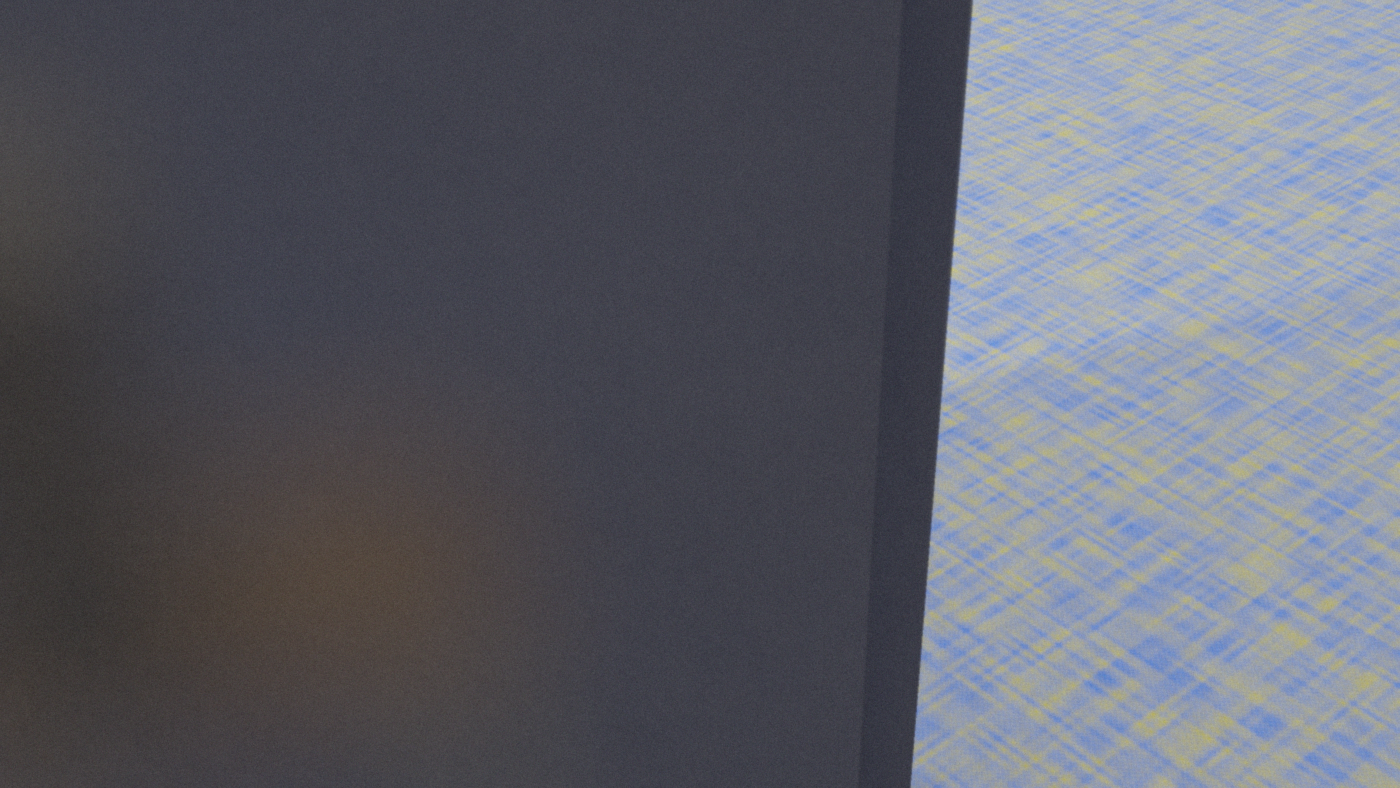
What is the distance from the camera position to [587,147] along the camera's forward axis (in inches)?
6.53

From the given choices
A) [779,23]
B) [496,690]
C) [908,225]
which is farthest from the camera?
[496,690]

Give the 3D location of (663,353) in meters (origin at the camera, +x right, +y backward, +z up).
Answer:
(-0.004, -0.178, 0.004)

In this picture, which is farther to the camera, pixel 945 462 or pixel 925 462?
pixel 945 462

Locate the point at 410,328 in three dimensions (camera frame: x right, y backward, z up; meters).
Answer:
(-0.029, -0.179, 0.007)

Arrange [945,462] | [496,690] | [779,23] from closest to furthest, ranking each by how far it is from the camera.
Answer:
1. [779,23]
2. [496,690]
3. [945,462]

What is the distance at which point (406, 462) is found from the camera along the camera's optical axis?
0.188 metres

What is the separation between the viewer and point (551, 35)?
16.0 cm

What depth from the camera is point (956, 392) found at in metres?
0.849

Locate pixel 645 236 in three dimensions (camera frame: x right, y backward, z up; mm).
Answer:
(-5, -171, 15)

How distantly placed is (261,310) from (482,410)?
24mm

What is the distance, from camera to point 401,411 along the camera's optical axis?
0.184 m

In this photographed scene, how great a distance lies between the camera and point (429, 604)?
199 millimetres

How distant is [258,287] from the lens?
0.177 meters

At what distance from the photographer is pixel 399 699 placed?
208 mm

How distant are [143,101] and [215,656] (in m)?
0.070

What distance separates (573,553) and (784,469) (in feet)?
0.085

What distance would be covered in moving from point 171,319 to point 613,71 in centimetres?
5.4

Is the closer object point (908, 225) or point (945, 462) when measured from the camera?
point (908, 225)

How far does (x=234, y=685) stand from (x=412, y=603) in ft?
0.087

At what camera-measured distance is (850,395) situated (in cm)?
17.9

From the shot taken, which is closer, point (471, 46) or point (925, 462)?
point (471, 46)

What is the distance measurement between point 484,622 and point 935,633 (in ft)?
1.722
